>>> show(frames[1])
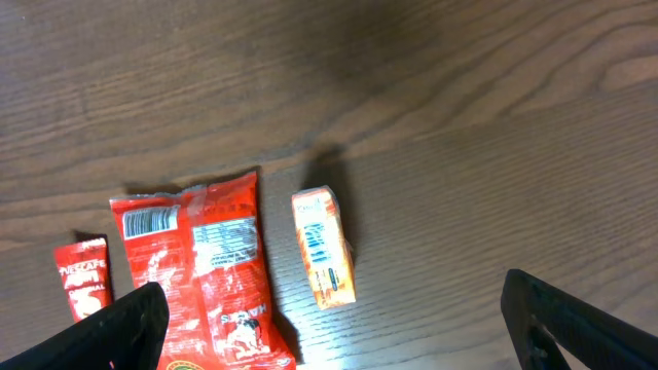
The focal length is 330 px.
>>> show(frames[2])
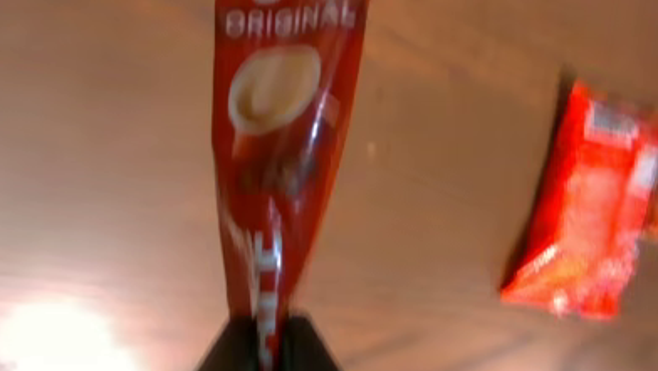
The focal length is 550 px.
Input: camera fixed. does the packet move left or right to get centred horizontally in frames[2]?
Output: left
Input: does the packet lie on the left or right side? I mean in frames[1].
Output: left
